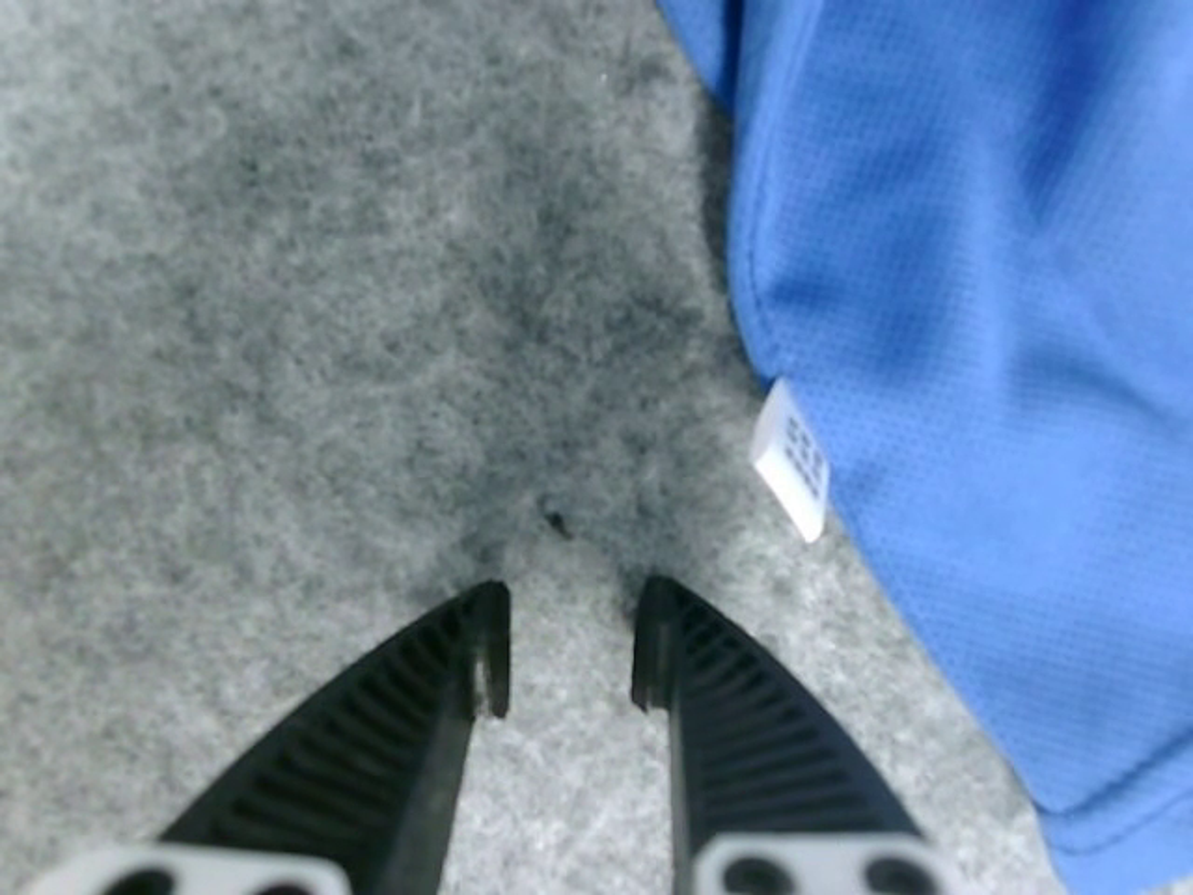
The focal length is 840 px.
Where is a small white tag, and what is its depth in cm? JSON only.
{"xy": [795, 459], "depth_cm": 11.2}
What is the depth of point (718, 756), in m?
0.087
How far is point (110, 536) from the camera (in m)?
0.119
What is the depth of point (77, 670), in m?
0.120
